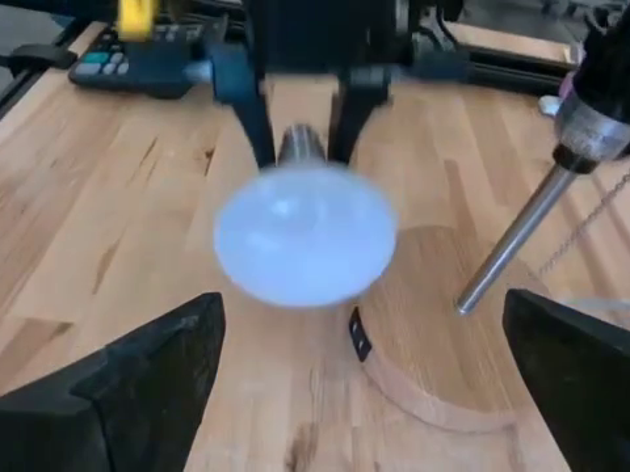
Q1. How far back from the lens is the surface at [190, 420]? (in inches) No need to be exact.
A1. Roughly 3 in.

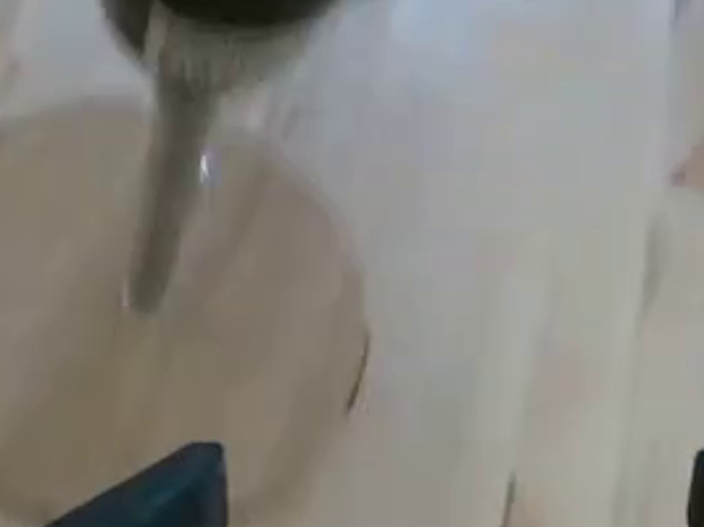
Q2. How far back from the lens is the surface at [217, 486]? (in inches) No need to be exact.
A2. Roughly 4 in.

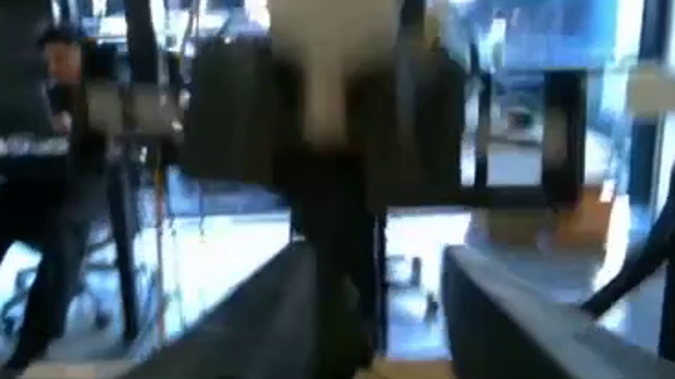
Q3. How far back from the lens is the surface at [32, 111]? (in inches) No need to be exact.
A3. Roughly 76 in.

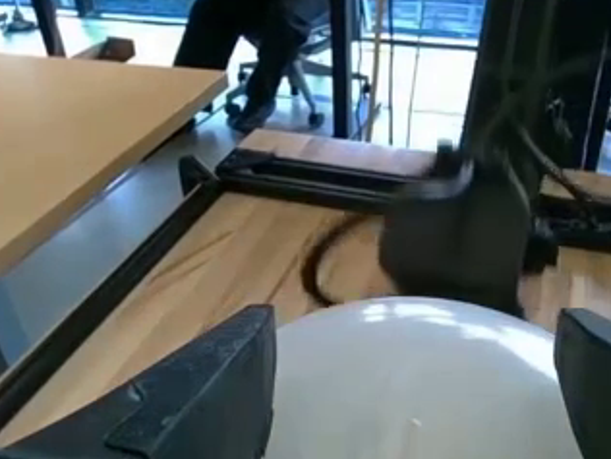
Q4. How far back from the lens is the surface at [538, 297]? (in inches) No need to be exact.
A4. Roughly 23 in.

